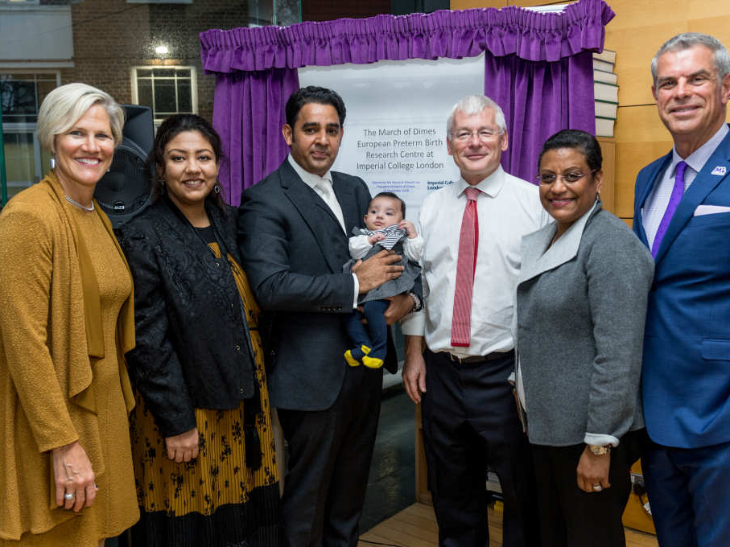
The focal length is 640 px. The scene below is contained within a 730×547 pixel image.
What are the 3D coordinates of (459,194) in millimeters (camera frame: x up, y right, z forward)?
(290, 348, 2332)

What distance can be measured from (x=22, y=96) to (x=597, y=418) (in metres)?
6.96

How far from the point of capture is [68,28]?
28.9 ft

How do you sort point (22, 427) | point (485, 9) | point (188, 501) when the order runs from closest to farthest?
point (22, 427)
point (188, 501)
point (485, 9)

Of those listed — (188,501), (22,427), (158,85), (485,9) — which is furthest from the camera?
(158,85)

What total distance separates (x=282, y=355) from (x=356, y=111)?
61.4 inches

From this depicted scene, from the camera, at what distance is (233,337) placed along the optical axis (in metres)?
2.03

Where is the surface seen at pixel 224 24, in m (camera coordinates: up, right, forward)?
(3.33, -1.87, 8.58)

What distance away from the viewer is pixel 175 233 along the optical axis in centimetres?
201

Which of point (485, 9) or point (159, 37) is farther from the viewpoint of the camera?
point (159, 37)

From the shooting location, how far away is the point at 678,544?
72.4 inches

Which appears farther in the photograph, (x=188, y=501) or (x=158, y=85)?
(x=158, y=85)

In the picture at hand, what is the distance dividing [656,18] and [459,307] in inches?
70.5

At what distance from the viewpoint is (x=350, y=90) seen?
3.25m

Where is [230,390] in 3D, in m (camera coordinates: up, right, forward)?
(-0.37, -0.42, 2.02)

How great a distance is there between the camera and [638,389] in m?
1.80

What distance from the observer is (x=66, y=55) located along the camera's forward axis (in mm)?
8622

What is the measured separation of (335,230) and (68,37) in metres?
8.16

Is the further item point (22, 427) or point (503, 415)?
point (503, 415)

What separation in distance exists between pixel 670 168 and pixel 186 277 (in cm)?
149

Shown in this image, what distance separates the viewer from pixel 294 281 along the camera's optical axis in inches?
80.8

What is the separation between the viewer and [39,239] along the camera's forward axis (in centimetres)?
162

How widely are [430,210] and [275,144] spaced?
130cm
